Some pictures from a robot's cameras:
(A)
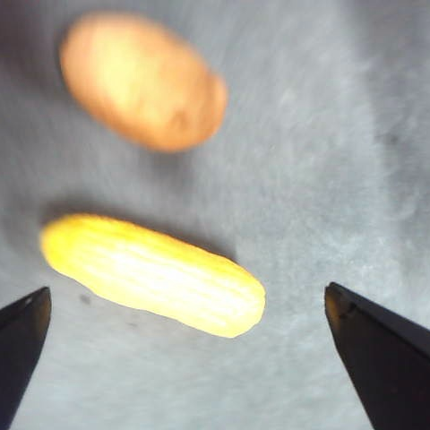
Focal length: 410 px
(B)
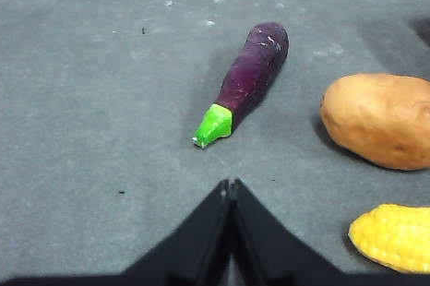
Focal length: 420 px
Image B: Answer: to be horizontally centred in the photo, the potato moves left.
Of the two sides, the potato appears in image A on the left.
